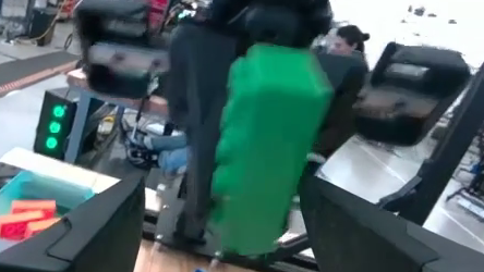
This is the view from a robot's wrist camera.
Teleop here, how wide is the green block so I can set the jaws (millimetres)?
=> 27 mm
How long is the green block please (millimetres)?
=> 72 mm
Need the closer of the teal tray and the green block to the camera.
=> the green block
